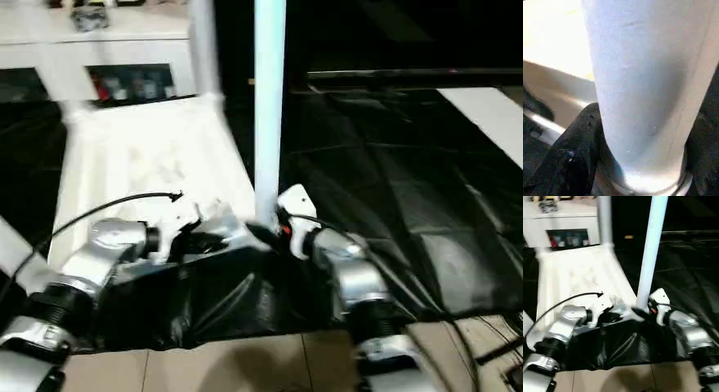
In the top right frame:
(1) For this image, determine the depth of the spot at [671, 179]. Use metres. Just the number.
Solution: 0.076
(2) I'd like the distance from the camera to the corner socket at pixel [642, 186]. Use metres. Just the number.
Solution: 0.076
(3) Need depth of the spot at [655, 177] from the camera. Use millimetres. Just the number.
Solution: 75
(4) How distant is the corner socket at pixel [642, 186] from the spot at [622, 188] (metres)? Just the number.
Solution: 0.010
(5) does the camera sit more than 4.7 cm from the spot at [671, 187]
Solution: Yes
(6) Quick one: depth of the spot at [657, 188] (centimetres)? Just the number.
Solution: 7.5
